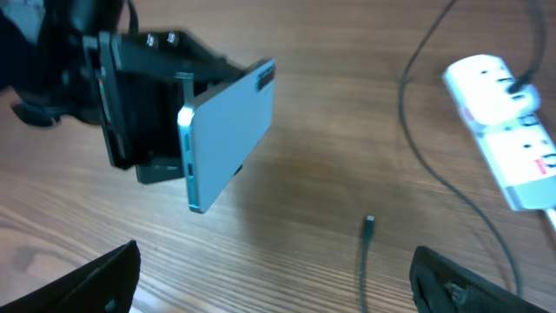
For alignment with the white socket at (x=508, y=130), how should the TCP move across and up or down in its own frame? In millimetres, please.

285 mm to the right, then 43 mm down

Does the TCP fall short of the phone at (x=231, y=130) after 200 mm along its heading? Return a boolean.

false

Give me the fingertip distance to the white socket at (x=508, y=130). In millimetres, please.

384 mm

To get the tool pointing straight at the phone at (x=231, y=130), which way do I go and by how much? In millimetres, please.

29 mm to the left, then 9 mm up

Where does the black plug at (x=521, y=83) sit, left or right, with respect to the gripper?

right

